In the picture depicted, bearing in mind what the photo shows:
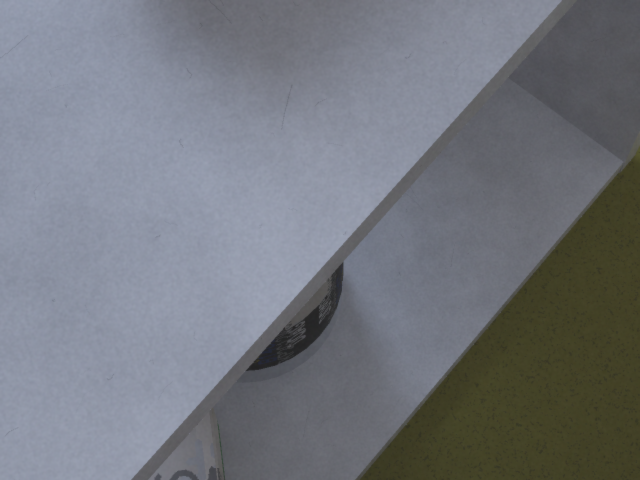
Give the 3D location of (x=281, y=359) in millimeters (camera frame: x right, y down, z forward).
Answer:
(-13, 40, 484)

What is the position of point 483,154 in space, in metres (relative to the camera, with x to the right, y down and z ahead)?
(0.060, -0.031, 0.531)

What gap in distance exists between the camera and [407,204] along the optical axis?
52.4cm

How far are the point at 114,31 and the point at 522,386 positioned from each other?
0.910ft

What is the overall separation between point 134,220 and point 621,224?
30.9 centimetres

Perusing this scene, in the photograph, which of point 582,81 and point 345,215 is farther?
point 582,81

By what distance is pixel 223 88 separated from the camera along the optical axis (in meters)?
0.267

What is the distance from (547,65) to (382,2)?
251mm

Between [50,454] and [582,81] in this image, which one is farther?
[582,81]

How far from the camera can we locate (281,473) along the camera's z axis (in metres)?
0.489

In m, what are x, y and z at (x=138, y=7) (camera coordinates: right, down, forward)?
(-0.034, -0.044, 0.273)

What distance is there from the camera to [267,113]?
0.265 meters

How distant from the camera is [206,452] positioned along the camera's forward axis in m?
0.452

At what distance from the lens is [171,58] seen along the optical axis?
0.883 ft

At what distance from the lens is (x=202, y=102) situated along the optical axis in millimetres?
266

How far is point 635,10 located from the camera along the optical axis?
17.64 inches

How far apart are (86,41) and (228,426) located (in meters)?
0.247

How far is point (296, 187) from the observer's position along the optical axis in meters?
0.260

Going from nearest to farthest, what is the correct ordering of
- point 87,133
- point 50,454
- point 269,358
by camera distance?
1. point 50,454
2. point 87,133
3. point 269,358

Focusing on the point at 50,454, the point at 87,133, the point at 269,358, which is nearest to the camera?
the point at 50,454

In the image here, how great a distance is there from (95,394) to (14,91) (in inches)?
2.37

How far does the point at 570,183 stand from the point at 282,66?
0.276 meters
